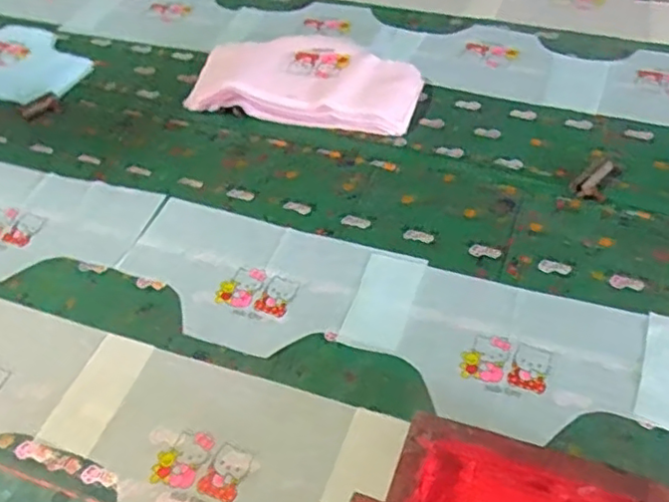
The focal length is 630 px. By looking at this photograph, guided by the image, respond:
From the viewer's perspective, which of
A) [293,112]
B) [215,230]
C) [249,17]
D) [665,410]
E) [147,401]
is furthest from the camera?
[249,17]

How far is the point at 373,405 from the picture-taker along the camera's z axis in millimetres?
599

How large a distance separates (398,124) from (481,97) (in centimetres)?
13.6

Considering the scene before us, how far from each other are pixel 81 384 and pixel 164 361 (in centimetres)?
8.5

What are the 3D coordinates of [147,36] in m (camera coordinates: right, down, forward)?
(-0.336, -0.388, 1.157)

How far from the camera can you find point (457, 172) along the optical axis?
79.6 cm

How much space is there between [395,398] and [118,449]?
0.853 feet

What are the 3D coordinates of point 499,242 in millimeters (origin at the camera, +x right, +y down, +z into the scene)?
(188, -10, 711)

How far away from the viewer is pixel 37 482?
0.574 meters

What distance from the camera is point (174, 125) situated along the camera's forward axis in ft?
3.103

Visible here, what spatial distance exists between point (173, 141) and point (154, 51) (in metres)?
0.244

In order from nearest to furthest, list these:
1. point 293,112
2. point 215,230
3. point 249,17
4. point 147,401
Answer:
point 147,401 < point 215,230 < point 293,112 < point 249,17

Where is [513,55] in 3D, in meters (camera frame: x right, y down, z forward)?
(0.277, -0.304, 0.963)

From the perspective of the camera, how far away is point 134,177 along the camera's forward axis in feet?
2.799

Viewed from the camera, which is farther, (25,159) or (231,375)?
(25,159)

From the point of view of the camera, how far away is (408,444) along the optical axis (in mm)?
524

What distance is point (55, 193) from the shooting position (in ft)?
2.752

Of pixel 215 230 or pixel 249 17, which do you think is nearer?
pixel 215 230

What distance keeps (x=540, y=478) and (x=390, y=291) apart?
24.9 cm

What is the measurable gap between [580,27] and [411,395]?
70.7cm

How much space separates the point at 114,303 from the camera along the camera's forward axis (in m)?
0.702

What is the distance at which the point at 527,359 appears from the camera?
609 millimetres

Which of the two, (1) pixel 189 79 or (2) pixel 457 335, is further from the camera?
(1) pixel 189 79
